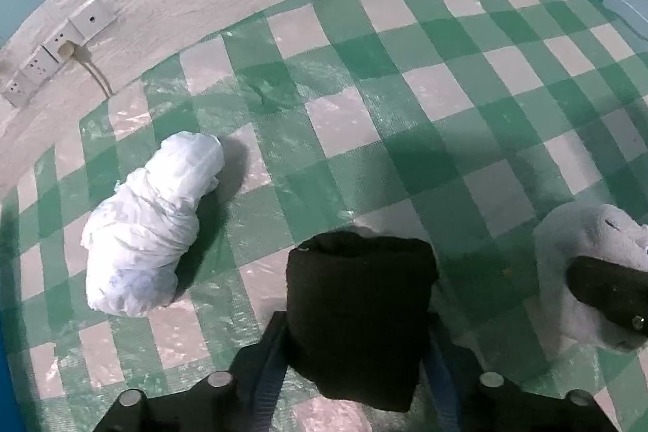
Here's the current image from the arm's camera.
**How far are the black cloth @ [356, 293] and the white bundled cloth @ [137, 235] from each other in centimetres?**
~9.1 centimetres

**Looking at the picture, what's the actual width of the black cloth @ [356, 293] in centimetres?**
~5.0 centimetres

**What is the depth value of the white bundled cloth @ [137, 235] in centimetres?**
~10.6 centimetres

